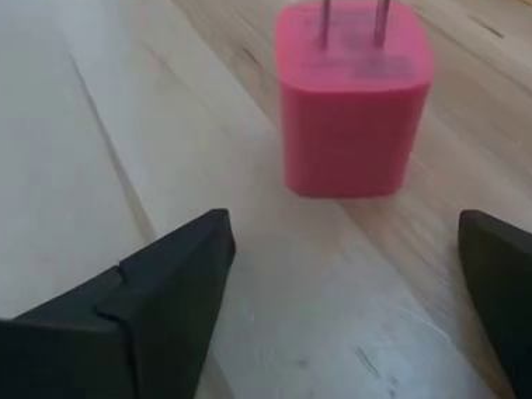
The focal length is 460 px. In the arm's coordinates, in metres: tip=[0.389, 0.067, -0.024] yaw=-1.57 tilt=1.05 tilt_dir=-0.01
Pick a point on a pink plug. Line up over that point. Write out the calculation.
Pink plug: at (351, 97)
Going straight down, the gripper lands at: (346, 228)
Gap right in the picture ≈ -0.001 m
Gap up in the picture ≈ 0.010 m
Picture right, in the arm's axes = (cos(yaw), sin(yaw)) = (cos(-1.57), sin(-1.57)) = (0.001, -1.000)
Picture up, in the arm's axes = (-sin(yaw), cos(yaw)) = (1.000, 0.001)
Move = gap right × picture right + gap up × picture up = -0.001 × (0.001, -1.000) + 0.010 × (1.000, 0.001) = (0.010, 0.001) m
Target = tip + move = (0.389, 0.067) + (0.010, 0.001) = (0.399, 0.068) m
Length of the move = √(0.010² + 0.001²) = 0.010 m
Lined up before moving (within 0.02 m)? 0.010 < 0.02, so yes
